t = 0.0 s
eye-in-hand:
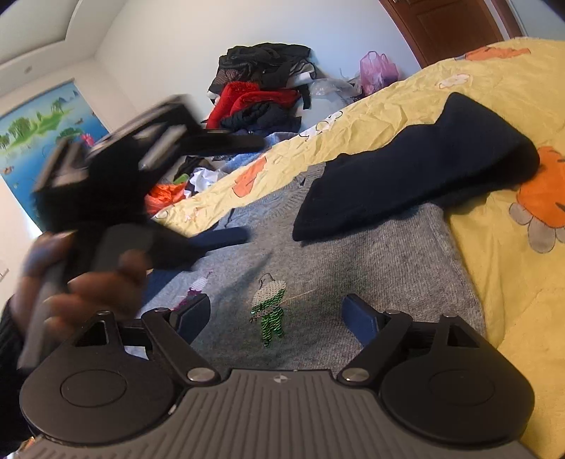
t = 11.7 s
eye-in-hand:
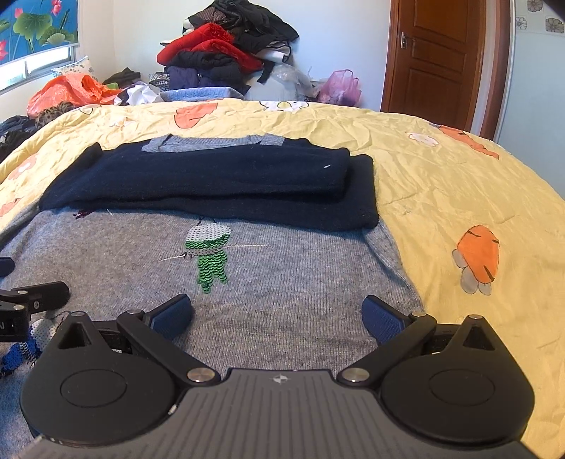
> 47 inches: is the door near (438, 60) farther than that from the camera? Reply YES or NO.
YES.
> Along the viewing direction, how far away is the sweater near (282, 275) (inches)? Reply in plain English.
The sweater near (282, 275) sits about 6.4 inches away.
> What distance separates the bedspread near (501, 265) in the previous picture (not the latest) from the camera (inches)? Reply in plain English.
That's 3.8 inches.
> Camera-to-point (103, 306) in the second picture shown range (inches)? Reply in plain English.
Estimated at 5.4 inches.
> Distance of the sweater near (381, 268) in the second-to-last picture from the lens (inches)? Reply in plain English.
Estimated at 6.2 inches.
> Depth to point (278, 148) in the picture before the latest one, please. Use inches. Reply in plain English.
23.2 inches.
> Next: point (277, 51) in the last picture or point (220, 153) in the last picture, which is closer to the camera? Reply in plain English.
Point (220, 153) in the last picture is the nearer one.
